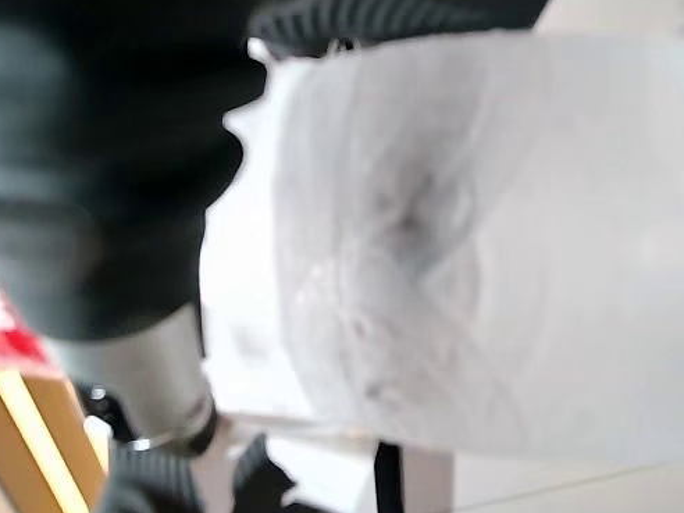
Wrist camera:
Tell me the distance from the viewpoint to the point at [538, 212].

8.5 cm.

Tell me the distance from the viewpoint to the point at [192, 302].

7.4 cm.

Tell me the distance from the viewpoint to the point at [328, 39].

8.6 cm.

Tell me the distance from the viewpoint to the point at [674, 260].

8.4 cm.

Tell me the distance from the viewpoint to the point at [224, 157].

6.2 cm.

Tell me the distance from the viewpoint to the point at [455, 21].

8.1 cm.

